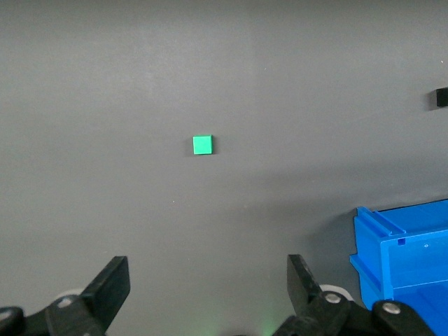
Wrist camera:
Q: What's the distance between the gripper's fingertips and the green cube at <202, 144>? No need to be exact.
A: 399 mm
